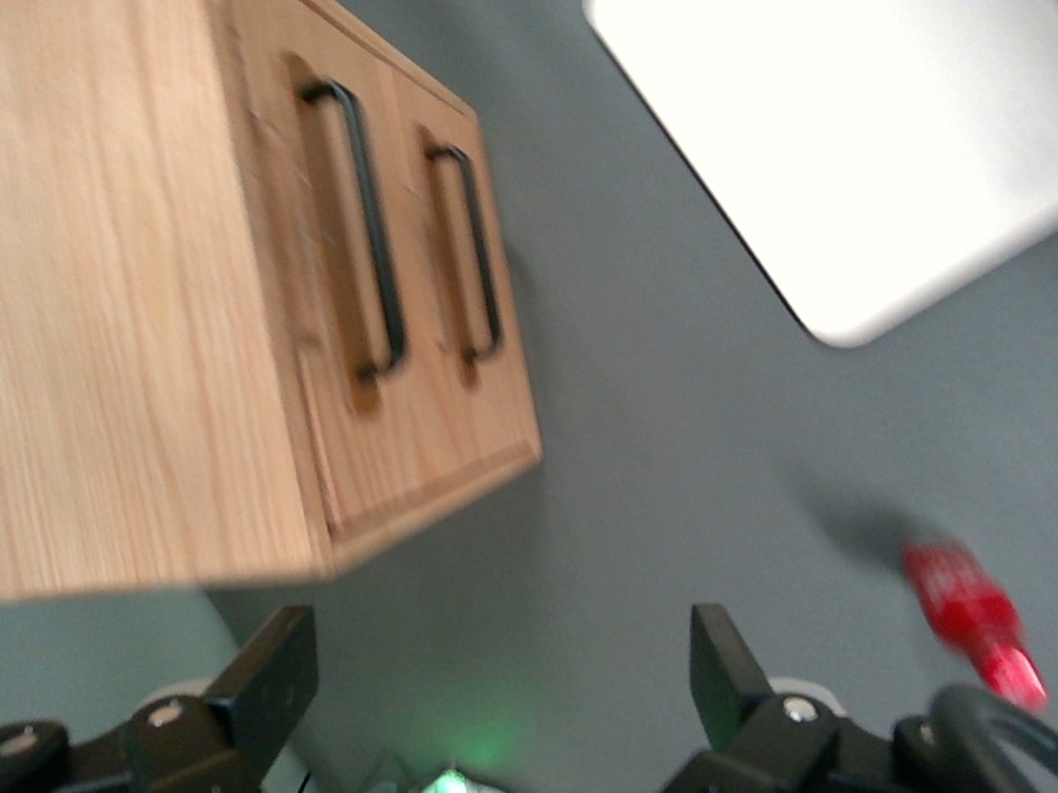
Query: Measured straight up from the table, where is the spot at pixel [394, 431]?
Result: 25.4 cm
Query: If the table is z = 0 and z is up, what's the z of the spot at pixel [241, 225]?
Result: 33.9 cm
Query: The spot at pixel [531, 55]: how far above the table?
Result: 0.0 cm
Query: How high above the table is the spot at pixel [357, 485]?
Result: 29.9 cm
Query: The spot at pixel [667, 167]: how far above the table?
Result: 0.0 cm
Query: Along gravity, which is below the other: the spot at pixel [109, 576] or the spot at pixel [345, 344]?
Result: The spot at pixel [345, 344]
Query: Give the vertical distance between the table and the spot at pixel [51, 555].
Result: 34.0 cm
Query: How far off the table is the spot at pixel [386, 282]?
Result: 27.0 cm
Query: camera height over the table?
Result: 57.5 cm
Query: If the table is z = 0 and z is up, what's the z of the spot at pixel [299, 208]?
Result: 30.1 cm
